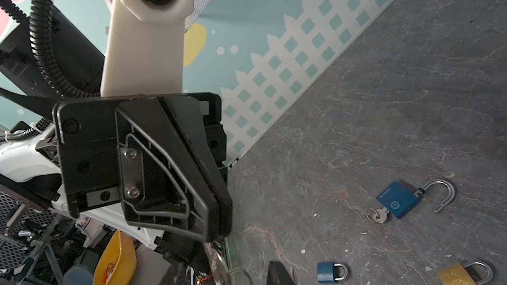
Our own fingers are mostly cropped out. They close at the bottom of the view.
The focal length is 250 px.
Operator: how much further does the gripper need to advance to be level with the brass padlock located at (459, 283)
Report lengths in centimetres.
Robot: 9.8 cm
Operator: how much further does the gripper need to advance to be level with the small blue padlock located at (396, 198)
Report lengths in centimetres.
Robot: 20.0 cm
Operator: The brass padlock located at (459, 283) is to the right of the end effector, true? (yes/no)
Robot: Yes
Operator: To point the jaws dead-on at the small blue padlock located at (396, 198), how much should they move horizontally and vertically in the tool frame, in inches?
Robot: 9.0 in right / 5.2 in down
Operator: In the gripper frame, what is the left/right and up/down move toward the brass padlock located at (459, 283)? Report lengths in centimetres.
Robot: 23.4 cm right / 14.7 cm down
